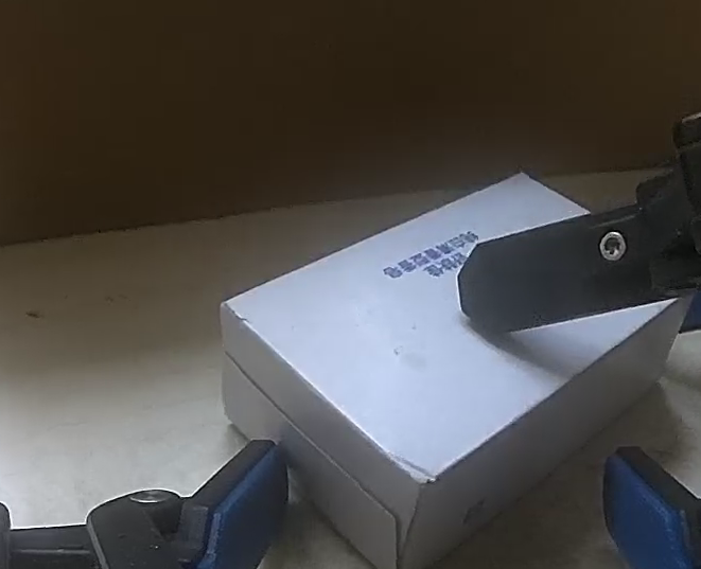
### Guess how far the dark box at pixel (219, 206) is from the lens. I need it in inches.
No dark box visible

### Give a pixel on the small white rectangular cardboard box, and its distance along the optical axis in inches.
(445, 367), 5.5 inches

